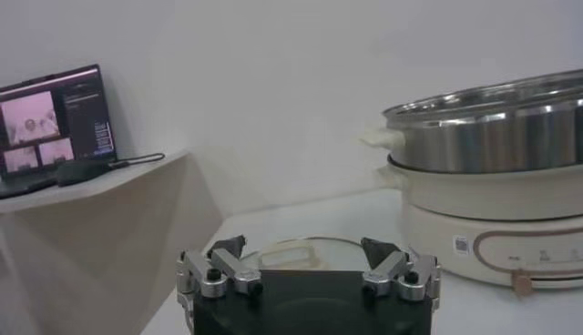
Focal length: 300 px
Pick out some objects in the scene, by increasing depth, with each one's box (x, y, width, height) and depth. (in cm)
- stainless steel steamer pot: [384, 70, 199, 104], 28.6 cm
- white electric cooker: [363, 70, 220, 224], 31.8 cm
- black laptop: [0, 65, 117, 133], 80.4 cm

